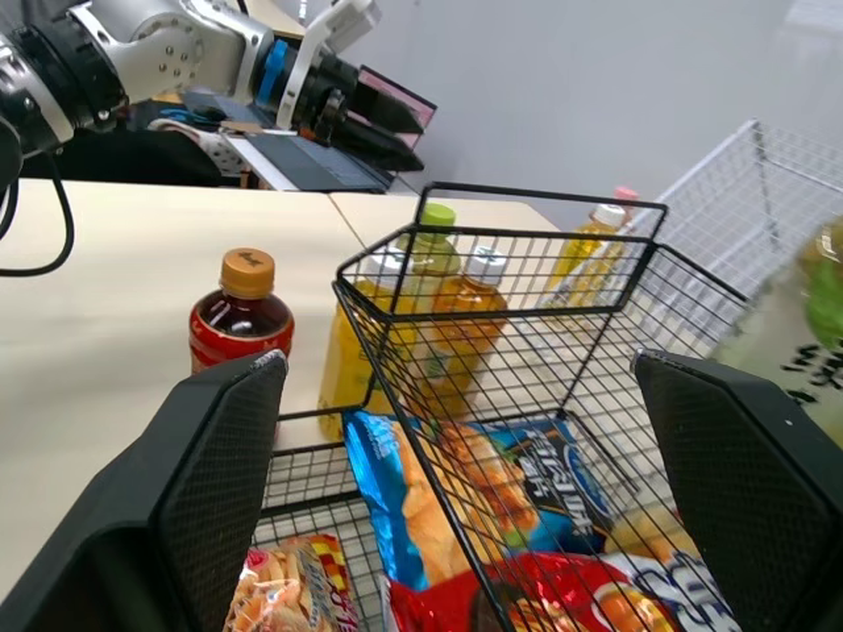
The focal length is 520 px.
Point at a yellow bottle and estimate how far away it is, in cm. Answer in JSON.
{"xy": [347, 374], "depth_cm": 36.6}
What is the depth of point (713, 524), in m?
0.08
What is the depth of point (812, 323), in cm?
17.8
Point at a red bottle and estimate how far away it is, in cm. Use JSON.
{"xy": [241, 319], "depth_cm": 31.0}
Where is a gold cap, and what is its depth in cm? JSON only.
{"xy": [246, 277], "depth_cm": 30.1}
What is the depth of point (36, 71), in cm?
29.3
